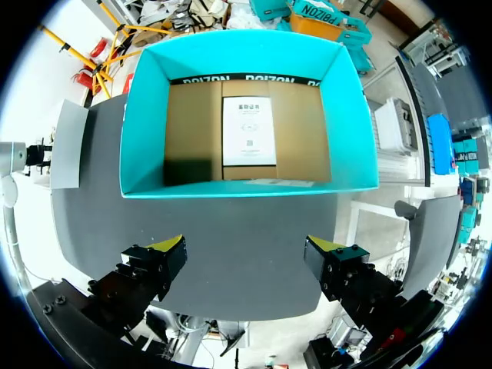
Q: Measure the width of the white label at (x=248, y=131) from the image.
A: Around 11.2 centimetres.
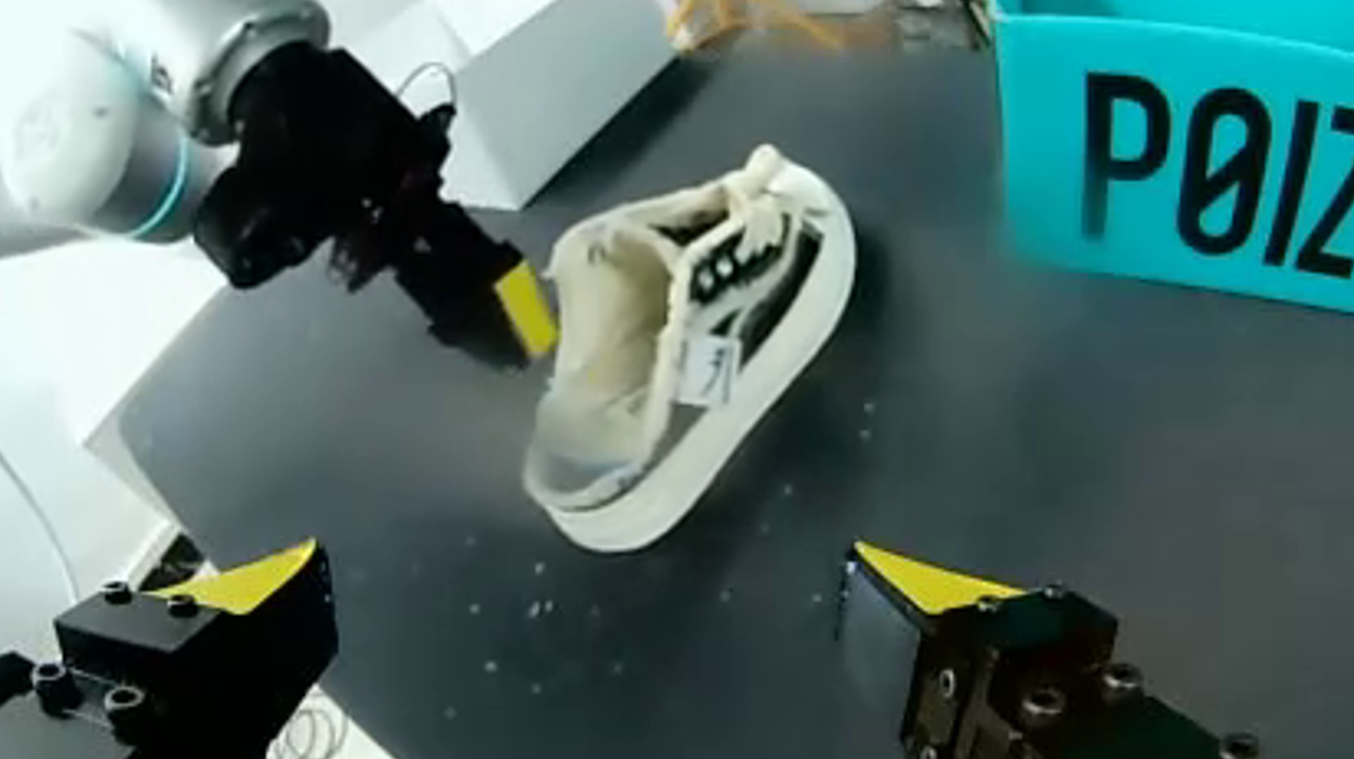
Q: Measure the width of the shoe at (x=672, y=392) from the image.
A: Around 13.7 centimetres.
